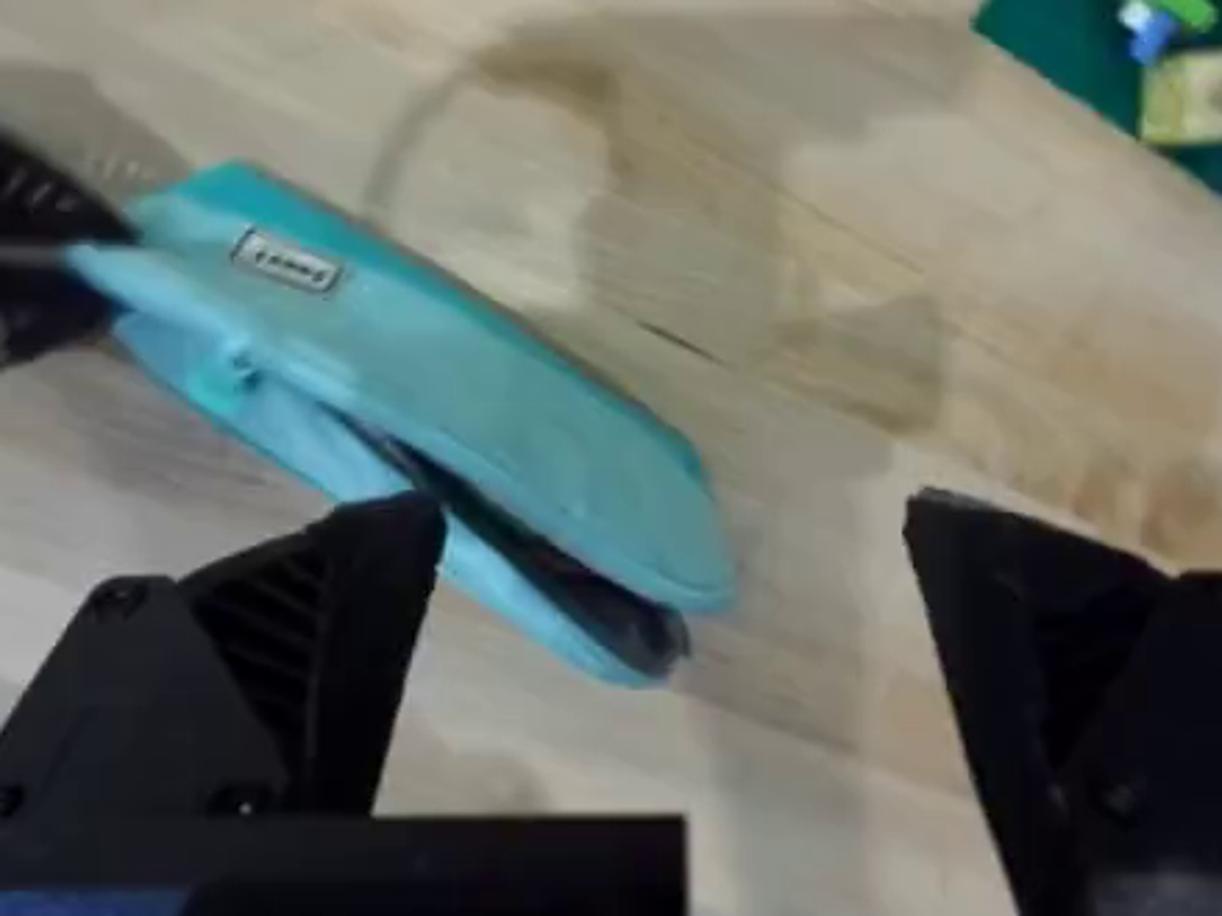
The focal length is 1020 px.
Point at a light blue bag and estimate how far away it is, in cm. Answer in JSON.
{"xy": [318, 341], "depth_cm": 28.6}
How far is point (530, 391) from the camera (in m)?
0.327
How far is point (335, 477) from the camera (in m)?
0.331
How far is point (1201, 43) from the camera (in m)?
0.354
